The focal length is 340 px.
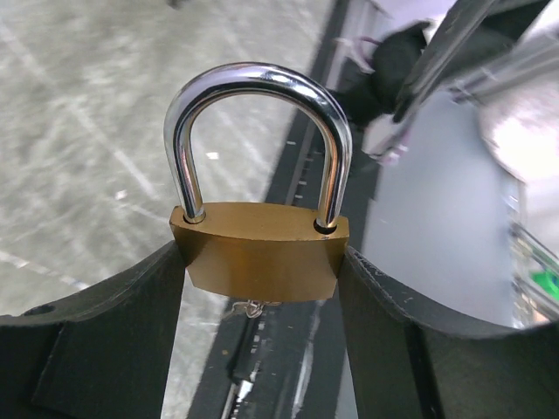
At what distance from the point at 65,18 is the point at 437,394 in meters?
0.418

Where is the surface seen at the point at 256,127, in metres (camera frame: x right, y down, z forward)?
(-0.027, -0.104, 0.419)

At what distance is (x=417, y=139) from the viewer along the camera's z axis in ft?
1.974

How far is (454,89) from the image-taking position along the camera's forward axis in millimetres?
724

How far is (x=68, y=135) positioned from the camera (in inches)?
11.87

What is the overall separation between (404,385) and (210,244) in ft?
0.263

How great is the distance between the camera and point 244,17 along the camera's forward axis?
0.459m

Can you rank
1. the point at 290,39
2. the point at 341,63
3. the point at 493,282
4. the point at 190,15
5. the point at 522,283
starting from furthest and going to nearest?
the point at 522,283 → the point at 493,282 → the point at 341,63 → the point at 290,39 → the point at 190,15

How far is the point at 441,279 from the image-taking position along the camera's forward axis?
53.3 cm

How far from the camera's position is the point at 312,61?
0.510 m

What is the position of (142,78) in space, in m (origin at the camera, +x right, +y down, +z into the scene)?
(-0.142, -0.139, 0.355)

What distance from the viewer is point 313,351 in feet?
1.223

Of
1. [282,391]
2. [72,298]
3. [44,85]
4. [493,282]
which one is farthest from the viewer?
[493,282]

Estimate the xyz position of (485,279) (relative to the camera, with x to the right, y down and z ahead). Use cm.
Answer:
(36.8, 12.1, 60.3)

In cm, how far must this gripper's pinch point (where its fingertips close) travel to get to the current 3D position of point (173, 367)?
20.9

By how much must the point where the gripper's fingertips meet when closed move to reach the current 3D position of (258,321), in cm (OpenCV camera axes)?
(-1.5, 9.6, 20.3)

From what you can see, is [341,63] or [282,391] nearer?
[282,391]

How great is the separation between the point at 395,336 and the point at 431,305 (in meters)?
0.016

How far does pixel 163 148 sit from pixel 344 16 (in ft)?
1.430

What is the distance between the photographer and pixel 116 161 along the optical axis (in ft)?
1.044

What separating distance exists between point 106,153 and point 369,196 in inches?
13.39

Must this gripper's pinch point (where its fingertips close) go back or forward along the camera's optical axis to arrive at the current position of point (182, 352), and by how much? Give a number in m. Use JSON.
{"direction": "forward", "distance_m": 0.156}

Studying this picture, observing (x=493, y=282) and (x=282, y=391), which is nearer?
(x=282, y=391)

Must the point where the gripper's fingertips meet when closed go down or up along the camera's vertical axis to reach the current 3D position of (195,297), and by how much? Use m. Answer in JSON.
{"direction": "down", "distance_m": 0.064}

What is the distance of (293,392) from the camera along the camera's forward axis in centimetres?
34.7

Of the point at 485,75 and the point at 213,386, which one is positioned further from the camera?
the point at 485,75

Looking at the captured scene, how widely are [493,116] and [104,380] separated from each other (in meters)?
0.851
